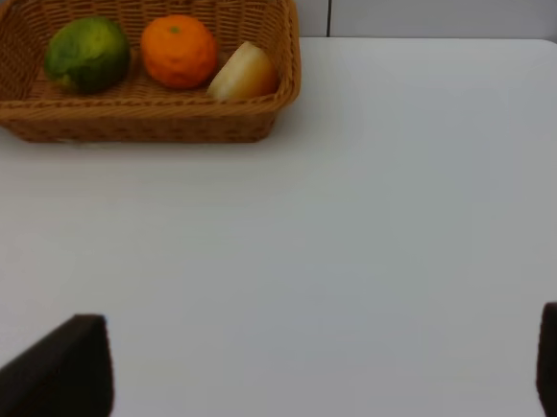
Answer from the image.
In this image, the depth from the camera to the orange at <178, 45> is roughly 546 millimetres.
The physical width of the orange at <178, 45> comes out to 71 millimetres.
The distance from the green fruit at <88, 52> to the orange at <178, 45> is 79 millimetres.
